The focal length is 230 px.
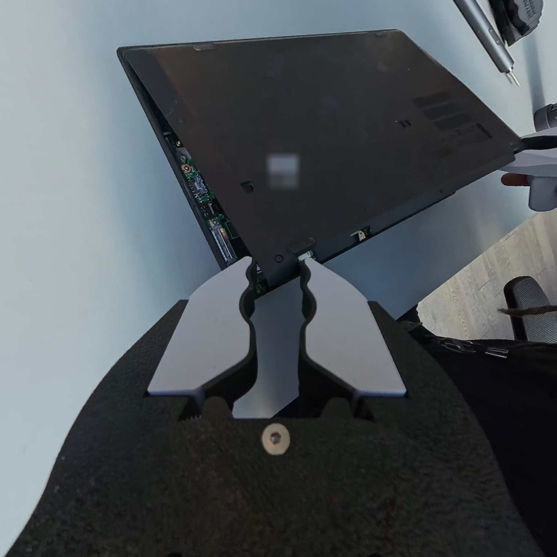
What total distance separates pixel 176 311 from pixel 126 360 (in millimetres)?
23

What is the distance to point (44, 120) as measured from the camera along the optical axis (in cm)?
16.0

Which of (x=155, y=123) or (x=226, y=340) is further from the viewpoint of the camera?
(x=155, y=123)

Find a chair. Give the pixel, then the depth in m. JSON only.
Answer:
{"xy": [537, 295], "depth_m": 0.379}

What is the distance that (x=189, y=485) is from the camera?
4.3 cm

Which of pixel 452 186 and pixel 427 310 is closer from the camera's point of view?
pixel 452 186

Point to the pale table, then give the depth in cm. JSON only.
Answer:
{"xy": [60, 150], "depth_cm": 16.3}

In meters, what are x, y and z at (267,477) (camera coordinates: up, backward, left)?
(-0.037, -0.044, 0.002)

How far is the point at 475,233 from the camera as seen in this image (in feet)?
1.129

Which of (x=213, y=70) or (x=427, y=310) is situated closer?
(x=213, y=70)

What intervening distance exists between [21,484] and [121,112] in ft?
0.861

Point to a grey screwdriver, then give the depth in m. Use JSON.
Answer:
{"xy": [488, 39], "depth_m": 0.359}

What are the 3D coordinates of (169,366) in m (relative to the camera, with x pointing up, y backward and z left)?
(-0.026, -0.068, 0.032)

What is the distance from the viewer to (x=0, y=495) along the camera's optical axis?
144 mm

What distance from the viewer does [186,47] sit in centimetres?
18.4

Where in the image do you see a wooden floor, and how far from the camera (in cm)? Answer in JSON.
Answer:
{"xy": [467, 295], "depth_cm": 154.3}

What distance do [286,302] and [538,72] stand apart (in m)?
0.667

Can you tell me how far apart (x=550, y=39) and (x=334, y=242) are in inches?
29.32

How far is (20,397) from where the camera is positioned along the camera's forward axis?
0.491 ft

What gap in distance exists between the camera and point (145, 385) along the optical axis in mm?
63

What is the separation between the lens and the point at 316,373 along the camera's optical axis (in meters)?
0.068
